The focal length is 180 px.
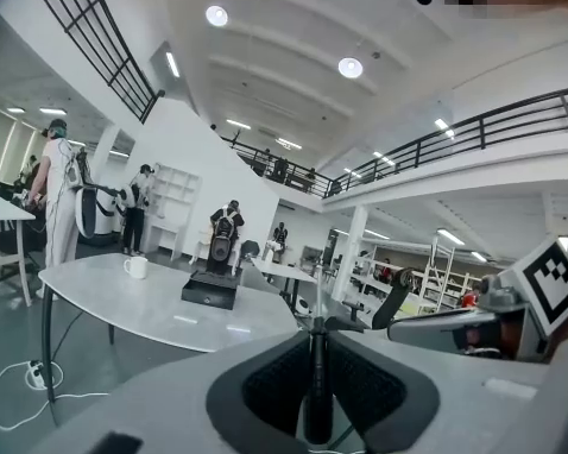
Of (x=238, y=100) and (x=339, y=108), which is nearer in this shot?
(x=339, y=108)

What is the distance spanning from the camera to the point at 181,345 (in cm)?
45.5

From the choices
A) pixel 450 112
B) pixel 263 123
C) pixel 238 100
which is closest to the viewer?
pixel 450 112

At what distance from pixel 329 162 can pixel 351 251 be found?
17.301ft

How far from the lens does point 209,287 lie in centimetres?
88.8

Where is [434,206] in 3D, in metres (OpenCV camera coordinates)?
(2.817, -0.460, 2.666)

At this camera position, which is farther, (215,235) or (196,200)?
(196,200)

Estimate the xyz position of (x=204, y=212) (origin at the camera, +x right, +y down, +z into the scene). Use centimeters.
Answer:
(-184.2, -35.7, 412.6)

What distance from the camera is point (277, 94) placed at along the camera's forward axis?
6092mm

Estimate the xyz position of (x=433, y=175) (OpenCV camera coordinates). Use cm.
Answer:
(217.0, -83.3, 206.2)

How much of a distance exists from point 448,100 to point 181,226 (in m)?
7.662

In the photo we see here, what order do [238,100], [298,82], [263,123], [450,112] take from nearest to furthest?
[450,112] → [298,82] → [238,100] → [263,123]

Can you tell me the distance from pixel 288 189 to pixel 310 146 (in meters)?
4.030

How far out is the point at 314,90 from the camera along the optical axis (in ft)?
18.154

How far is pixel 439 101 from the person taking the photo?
10.901 feet

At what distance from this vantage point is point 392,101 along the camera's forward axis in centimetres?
393.2

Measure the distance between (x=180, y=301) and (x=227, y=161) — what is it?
4.069 m

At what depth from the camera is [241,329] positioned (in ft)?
2.106

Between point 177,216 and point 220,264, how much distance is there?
5.080 feet

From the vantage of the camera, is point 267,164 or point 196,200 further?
point 267,164

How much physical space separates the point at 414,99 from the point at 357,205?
3084mm

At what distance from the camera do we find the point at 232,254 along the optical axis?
161.68 inches

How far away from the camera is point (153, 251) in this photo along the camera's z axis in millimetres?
3771
